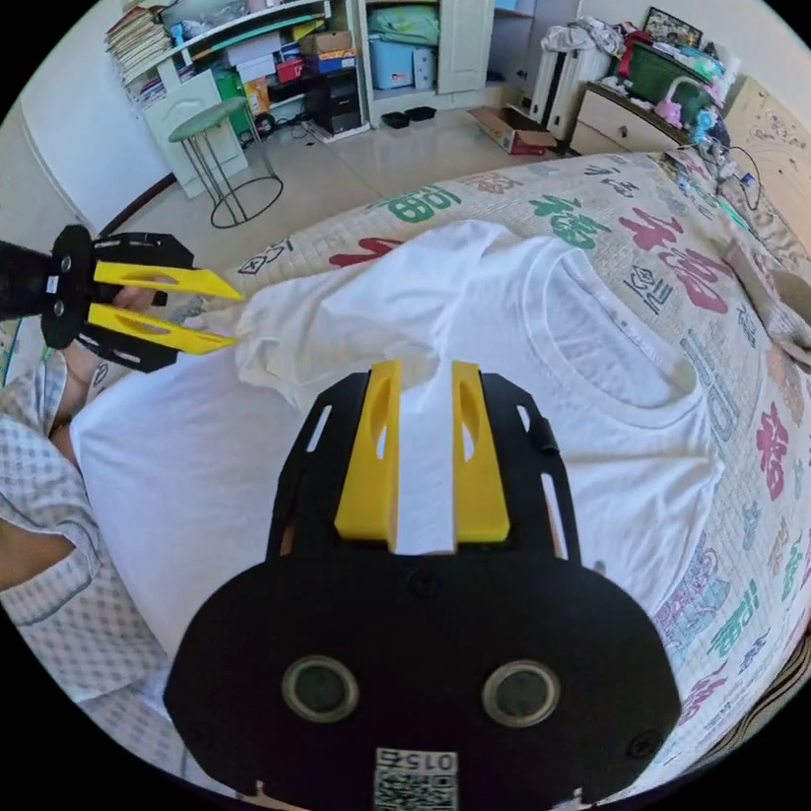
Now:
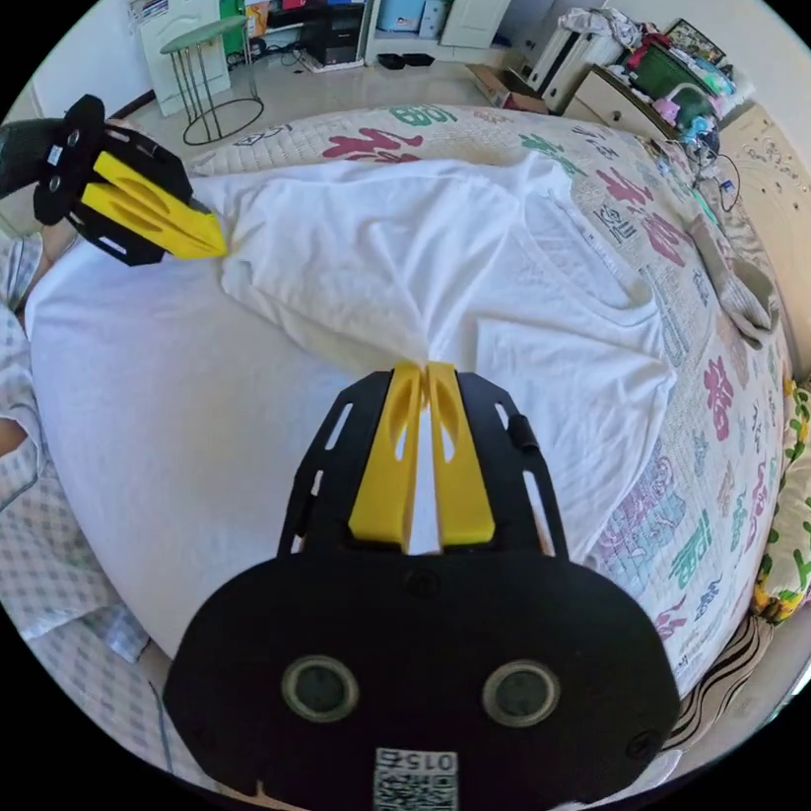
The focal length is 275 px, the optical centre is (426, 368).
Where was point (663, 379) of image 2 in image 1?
[708, 480]
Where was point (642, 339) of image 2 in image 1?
[685, 436]
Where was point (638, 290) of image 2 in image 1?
[681, 372]
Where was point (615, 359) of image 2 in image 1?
[654, 474]
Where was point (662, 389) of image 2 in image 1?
[707, 490]
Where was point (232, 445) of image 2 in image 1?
hidden
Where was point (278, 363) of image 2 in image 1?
hidden
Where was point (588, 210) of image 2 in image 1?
[618, 281]
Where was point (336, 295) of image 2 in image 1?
hidden
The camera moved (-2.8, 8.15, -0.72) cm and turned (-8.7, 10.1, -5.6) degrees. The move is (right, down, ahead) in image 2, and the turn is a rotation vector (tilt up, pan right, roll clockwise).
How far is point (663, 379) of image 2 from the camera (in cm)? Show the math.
Match in image 1: (708, 480)
Lens distortion: too large to triangulate
Depth ~ 21.6 cm
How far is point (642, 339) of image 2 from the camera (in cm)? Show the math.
Match in image 1: (685, 436)
Lens distortion: too large to triangulate
Depth ~ 24.1 cm
